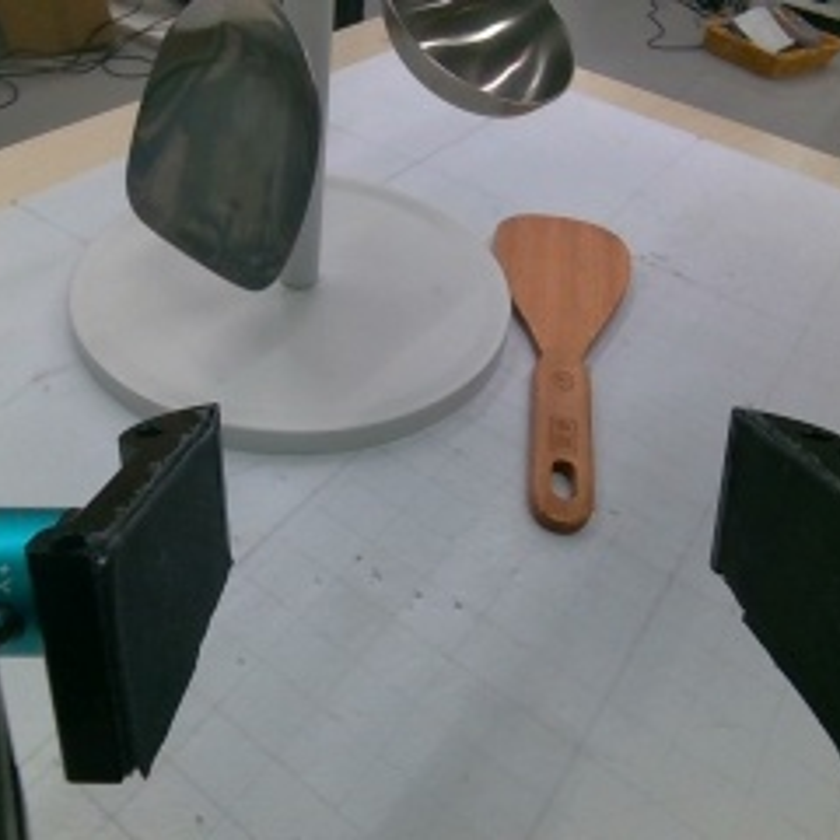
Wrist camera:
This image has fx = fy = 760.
Question: relative to the spatula handle located at (561, 460), is the wooden spatula located at (565, 260) down or up in the photo
Return JSON.
Answer: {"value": "up"}

Question: Is the spatula handle located at (561, 460) narrower than a width of 0.5 inches? Return JSON.
Answer: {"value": false}

